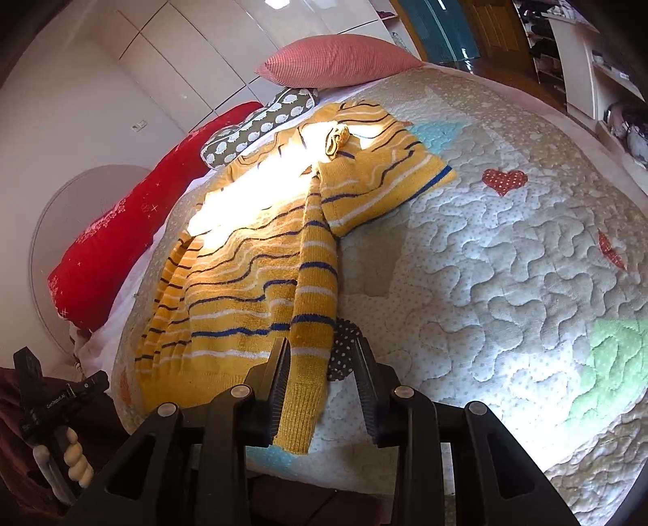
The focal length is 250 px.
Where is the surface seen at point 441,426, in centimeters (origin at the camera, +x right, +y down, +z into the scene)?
(4.0, 4.8, 6.3)

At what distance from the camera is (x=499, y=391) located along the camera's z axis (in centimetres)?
9.4

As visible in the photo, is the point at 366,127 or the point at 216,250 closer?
the point at 366,127

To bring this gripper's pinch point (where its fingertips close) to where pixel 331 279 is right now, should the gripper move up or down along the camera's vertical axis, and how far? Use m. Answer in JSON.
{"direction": "up", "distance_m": 0.036}

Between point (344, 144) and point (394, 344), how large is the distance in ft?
0.771

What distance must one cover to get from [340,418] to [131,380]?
1.226 feet

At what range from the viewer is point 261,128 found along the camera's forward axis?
64.0 centimetres

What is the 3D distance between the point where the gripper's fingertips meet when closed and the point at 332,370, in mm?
34

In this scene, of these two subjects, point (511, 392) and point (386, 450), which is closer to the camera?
point (511, 392)

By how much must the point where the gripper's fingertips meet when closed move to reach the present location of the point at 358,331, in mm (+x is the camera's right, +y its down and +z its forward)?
(24, -2, 29)

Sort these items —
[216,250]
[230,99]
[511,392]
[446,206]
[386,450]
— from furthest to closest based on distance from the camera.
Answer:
[230,99], [216,250], [446,206], [386,450], [511,392]

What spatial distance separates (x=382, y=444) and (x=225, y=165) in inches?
32.37

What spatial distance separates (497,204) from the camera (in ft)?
0.491

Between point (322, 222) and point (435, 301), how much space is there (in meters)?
0.111

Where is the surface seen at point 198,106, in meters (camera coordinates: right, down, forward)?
(-1.161, -1.655, 1.751)

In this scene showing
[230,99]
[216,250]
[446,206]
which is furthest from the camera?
[230,99]

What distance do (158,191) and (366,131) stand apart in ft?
2.531

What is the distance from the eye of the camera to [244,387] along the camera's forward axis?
0.254 feet

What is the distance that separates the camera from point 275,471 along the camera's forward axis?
0.506 ft

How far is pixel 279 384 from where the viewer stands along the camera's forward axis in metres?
0.089

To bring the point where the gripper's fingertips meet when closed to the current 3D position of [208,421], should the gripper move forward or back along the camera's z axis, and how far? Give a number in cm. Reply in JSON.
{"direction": "back", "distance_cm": 6.9}

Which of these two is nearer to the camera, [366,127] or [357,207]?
[357,207]

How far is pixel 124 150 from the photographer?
134.5cm

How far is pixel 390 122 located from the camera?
0.933 feet

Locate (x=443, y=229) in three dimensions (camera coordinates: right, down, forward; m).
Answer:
(0.093, -0.038, 0.169)

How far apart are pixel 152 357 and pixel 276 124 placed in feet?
2.261

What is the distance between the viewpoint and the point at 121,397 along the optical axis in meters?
0.301
